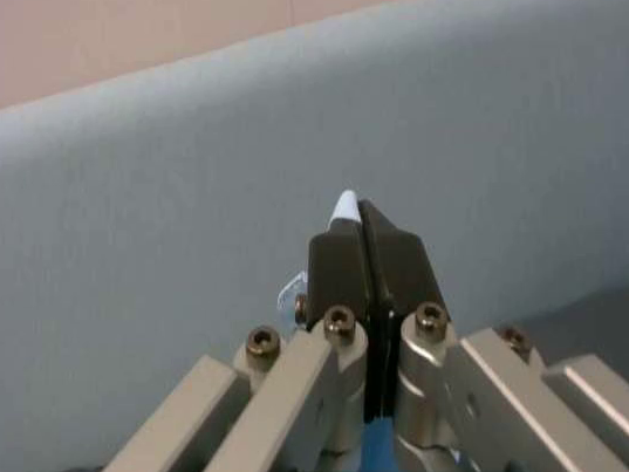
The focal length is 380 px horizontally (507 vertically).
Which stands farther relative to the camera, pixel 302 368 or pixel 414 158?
pixel 414 158

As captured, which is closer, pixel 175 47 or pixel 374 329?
pixel 374 329

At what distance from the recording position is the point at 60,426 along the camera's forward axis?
53.7 cm

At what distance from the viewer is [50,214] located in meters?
0.46

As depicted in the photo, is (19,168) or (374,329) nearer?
(374,329)

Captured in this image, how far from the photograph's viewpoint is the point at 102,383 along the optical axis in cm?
52.6

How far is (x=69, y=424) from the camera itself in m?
0.54

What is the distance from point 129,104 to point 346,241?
16.51 inches

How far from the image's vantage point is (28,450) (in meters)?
0.54

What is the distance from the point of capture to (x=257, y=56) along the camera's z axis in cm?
46.1

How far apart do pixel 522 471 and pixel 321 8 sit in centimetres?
52.9

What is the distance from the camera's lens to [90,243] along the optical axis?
47.4 cm

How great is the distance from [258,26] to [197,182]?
0.19 meters

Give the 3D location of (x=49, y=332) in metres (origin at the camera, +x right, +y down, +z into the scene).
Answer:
(-0.346, 0.094, 0.499)

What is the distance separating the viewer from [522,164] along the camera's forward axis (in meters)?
0.51

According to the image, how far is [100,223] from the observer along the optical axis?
1.541 ft

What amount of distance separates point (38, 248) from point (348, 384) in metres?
0.52

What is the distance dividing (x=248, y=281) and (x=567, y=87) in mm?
461

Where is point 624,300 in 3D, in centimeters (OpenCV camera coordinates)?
(43.8, 6.8, 52.4)

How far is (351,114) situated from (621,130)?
379 millimetres

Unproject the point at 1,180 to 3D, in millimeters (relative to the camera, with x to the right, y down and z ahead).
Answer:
(-372, -49, 452)
